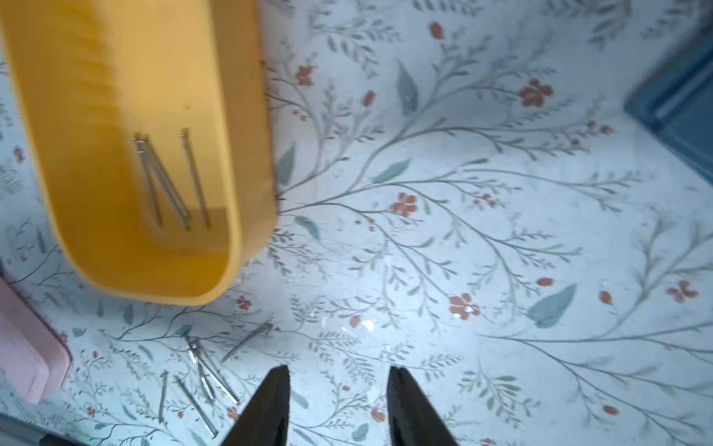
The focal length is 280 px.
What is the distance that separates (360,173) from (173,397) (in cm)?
31.4

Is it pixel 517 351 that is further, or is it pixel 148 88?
pixel 148 88

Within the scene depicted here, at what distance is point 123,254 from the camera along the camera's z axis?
218 millimetres

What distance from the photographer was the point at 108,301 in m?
0.293

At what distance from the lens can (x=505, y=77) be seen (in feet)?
0.523

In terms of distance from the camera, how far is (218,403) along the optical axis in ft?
0.919

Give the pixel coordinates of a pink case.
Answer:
[3, 324]

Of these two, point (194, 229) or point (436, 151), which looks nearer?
point (436, 151)

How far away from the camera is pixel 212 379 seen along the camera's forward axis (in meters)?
0.270

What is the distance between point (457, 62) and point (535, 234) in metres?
0.105

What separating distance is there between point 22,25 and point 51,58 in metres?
0.019

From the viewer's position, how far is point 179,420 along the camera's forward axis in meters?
0.304

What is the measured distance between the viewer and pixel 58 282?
31.1cm

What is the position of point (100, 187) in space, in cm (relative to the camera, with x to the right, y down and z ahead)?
(-21.1, -2.7, 21.6)

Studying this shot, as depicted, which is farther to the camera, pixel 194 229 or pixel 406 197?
pixel 194 229

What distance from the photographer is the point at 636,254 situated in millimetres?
162

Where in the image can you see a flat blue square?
(703,105)

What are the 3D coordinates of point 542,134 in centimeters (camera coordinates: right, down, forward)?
(10.3, -4.6, 16.1)

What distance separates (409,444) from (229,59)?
0.561 ft
